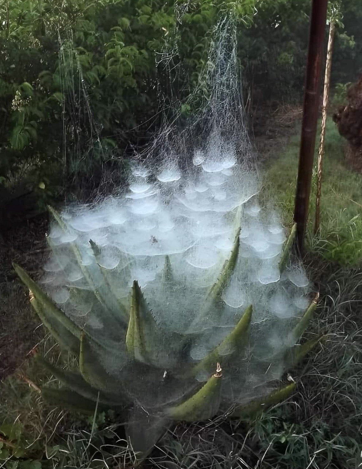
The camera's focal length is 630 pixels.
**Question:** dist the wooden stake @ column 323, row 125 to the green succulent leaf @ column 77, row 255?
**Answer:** 134 centimetres

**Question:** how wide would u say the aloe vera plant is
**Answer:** 93 centimetres

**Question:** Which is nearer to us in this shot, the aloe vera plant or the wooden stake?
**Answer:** The aloe vera plant

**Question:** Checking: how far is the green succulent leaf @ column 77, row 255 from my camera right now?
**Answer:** 224 centimetres

